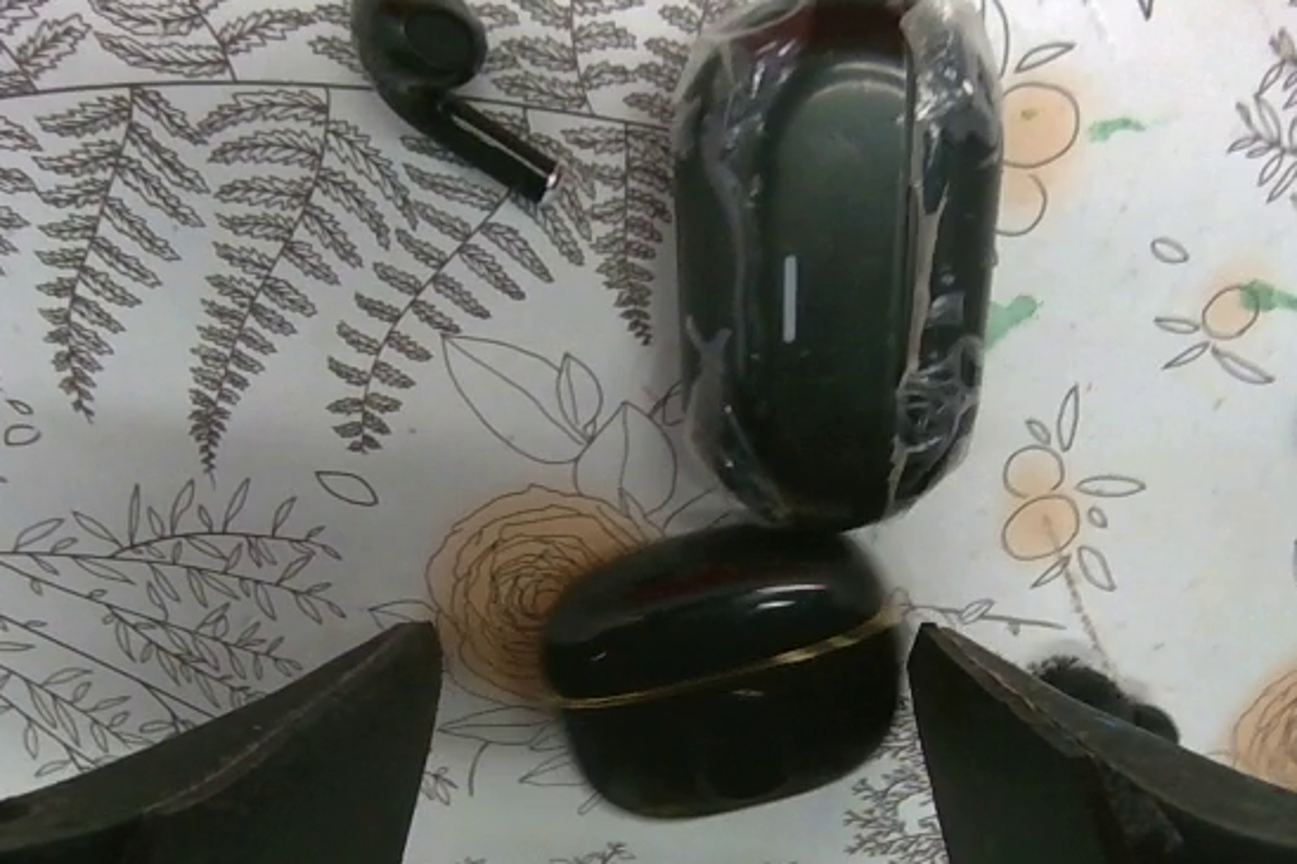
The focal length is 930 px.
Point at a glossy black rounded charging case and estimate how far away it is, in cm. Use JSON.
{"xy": [725, 663], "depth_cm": 13.7}
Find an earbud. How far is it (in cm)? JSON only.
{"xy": [420, 41], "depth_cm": 10.4}
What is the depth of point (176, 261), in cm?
12.5
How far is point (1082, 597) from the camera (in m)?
0.157
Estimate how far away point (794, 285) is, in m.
0.108
